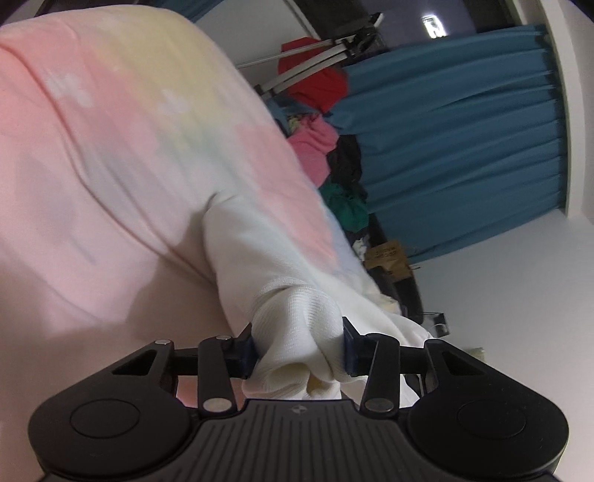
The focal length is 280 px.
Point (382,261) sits 5.7 feet from the camera.
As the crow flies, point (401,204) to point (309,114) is 3.0 feet.
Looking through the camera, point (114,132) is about 0.7 feet away.
